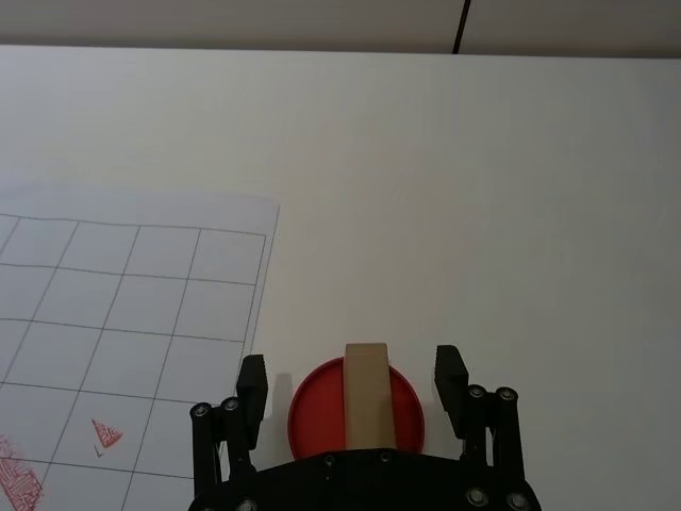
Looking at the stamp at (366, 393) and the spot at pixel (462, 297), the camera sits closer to the stamp at (366, 393).
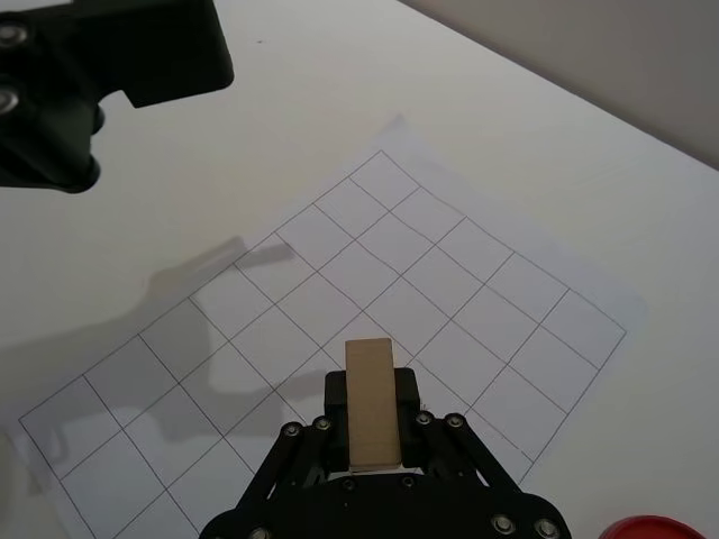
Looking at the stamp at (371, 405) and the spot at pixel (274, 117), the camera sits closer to the stamp at (371, 405).
